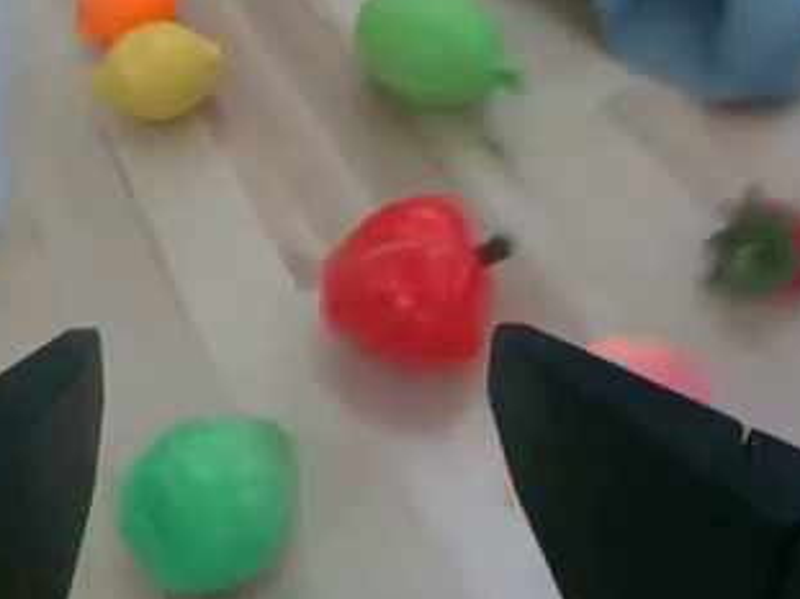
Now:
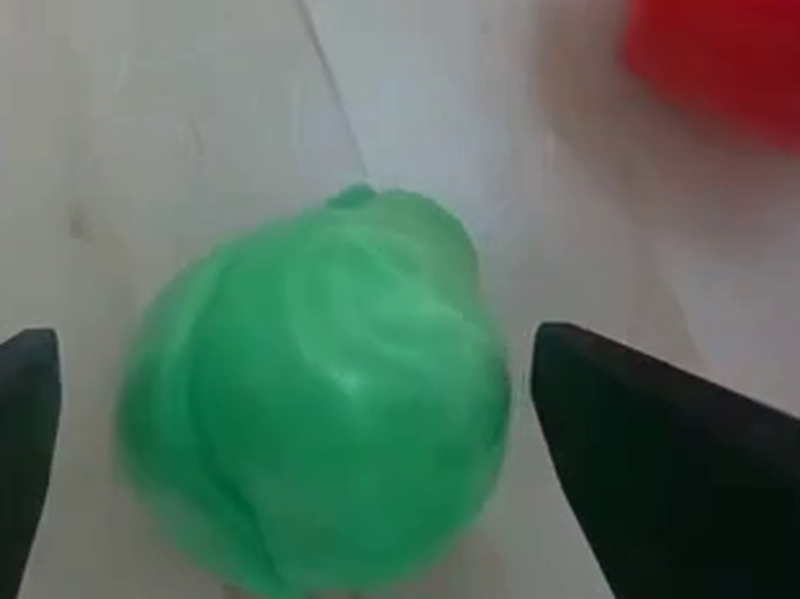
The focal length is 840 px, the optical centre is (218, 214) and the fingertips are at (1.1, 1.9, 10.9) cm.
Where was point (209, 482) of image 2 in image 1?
[151, 526]
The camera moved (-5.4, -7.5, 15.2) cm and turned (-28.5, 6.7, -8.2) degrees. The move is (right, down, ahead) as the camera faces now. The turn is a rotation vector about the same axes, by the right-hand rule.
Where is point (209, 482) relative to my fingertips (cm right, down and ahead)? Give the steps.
Match in image 1: (151, 526)
Lens distortion: small
With the camera's turn undone = (151, 526) rotated by (28.5, -6.7, 8.2) degrees = (42, 77)
Shift in y = 77 - 482 = -405 px
Pixels from centre = 77 - 214 = -137 px
Depth = (focal length * move down - pixels from centre * move ahead) / shift = (840 * (-7.5) - (-137) * 15.2) / (-405) = (-6300 - (-2082.4)) / (-405) = -4217.6 / (-405) = 10.4 cm
Right of the camera = (x - centre x) * depth / focal length = (209 - 218) * 10.4 / 840 = -0.1 cm
Down from the camera = (y - centre y) * depth / focal length = (482 - 214) * 10.4 / 840 = 3.3 cm
From the fingertips = (right, down, depth) - fingertips = (-0.1, 3.3, 10.4) - (1.1, 1.9, 10.9) = (-1.2, 1.4, -0.5) cm
Between the fingers? maybe
